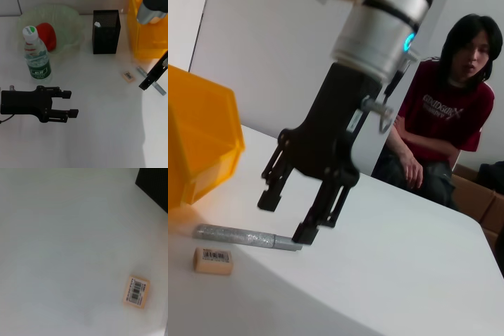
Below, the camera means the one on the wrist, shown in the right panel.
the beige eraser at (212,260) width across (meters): 0.022
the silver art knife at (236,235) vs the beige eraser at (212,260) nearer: beige eraser
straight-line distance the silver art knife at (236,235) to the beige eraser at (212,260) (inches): 2.3
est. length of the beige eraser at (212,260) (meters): 0.034
